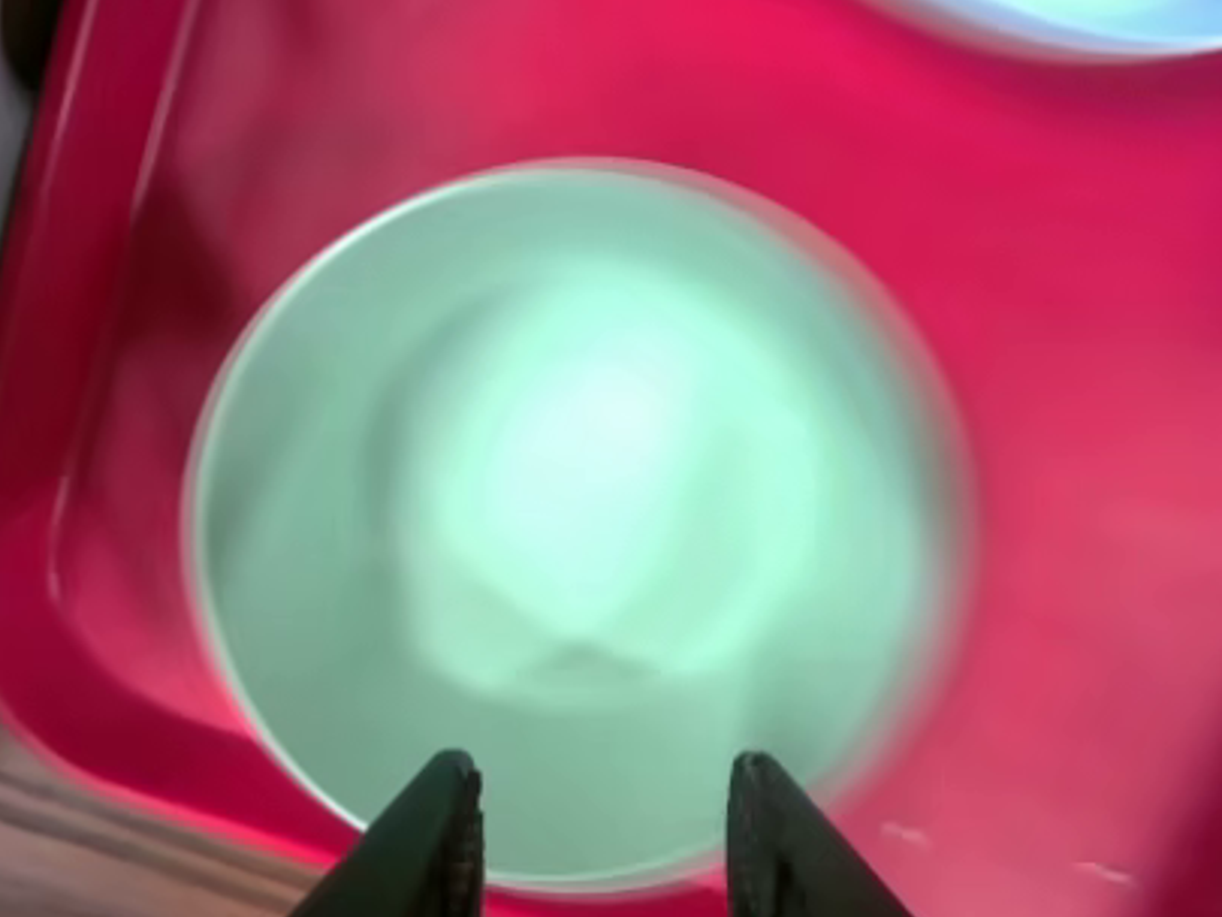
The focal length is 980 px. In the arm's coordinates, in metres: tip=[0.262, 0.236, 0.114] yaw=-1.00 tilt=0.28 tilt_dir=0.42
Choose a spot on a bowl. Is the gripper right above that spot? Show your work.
Bowl: pixel (565, 514)
Where the gripper would land: (582, 516)
Error right in the picture ≈ -0.004 m
Error up in the picture ≈ 0.000 m
Picture right, in the arm's axes = (cos(yaw), sin(yaw)) = (cos(-1.00), sin(-1.00)) = (0.540, -0.841)
Picture up, in the arm's axes = (-sin(yaw), cos(yaw)) = (0.841, 0.540)
Move = error right · picture right + error up · picture up = -0.004 · (0.540, -0.841) + 0.000 · (0.841, 0.540) = (-0.002, 0.003) m
Goal = tip + move = (0.262, 0.236) + (-0.002, 0.003) = (0.260, 0.239) m
Length of the move = √((-0.002)² + 0.003²) = 0.004 m
Lined up (within 0.02 m)? 0.004 < 0.02, so yes
